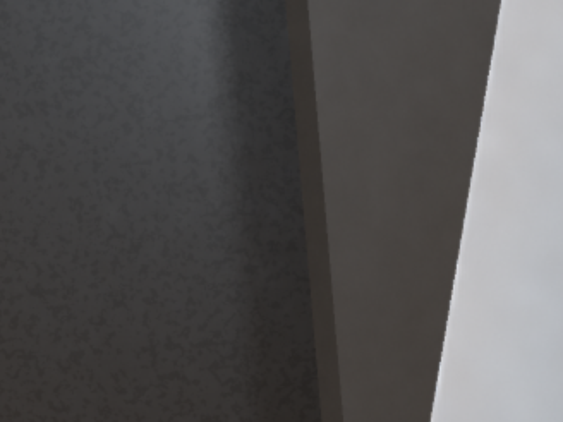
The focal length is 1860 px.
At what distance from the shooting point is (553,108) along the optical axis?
346 millimetres

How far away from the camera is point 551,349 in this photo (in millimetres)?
359

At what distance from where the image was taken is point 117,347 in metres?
2.863

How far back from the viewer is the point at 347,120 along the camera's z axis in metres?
1.970

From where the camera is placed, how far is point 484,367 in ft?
1.213
